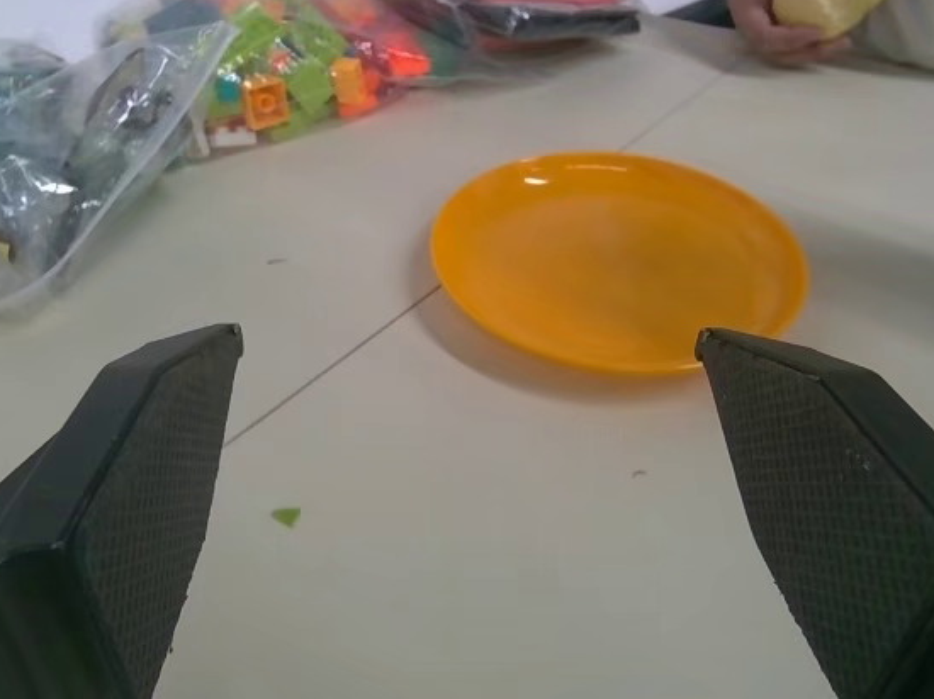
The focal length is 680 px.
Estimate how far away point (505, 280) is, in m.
0.36
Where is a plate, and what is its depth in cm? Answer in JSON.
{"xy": [620, 258], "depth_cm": 37.9}
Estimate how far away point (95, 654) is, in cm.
6.1
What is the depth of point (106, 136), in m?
0.41
